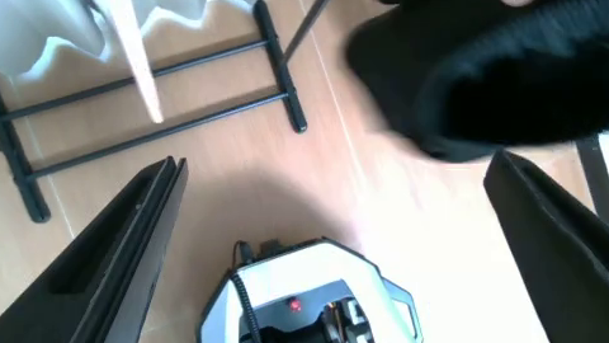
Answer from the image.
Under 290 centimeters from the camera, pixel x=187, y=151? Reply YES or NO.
YES
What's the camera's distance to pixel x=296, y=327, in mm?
That's 988 millimeters.
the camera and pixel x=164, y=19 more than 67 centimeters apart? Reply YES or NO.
YES
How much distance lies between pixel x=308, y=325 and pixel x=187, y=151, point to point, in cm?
Close to 58.9 centimeters.
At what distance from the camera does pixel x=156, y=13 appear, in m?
Pixel x=156, y=13 sits about 1.172 meters away.
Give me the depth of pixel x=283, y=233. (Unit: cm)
About 124.5 centimeters from the camera.
